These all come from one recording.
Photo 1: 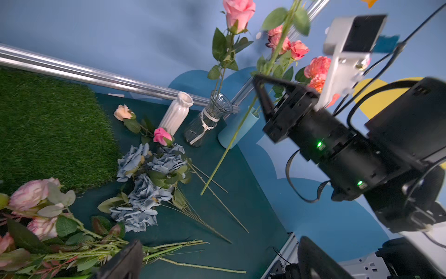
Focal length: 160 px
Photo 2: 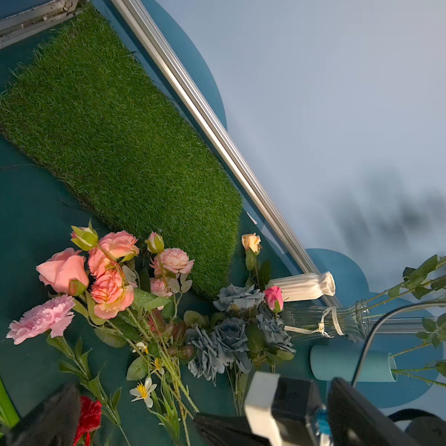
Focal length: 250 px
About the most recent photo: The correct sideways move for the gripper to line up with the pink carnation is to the left.
